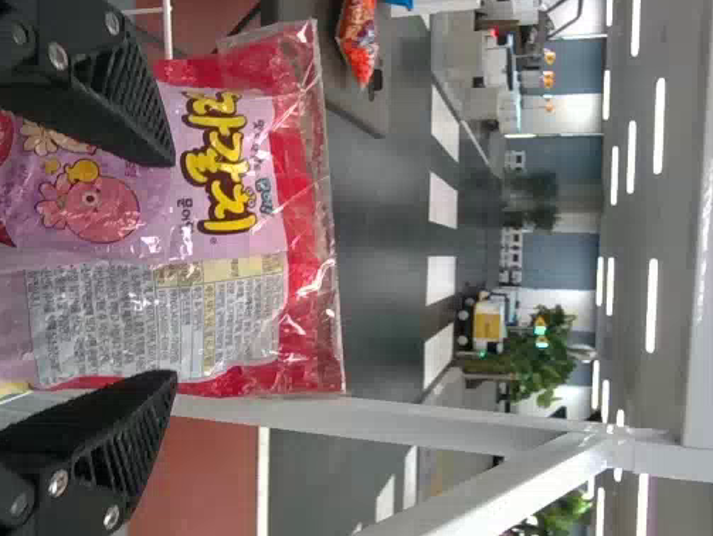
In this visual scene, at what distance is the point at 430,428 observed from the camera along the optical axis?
259 mm

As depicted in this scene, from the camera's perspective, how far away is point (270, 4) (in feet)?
3.176

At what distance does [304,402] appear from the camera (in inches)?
10.99

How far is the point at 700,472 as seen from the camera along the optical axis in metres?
0.214

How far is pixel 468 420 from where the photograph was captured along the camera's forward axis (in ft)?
0.826

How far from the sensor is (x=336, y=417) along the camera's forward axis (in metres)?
0.273
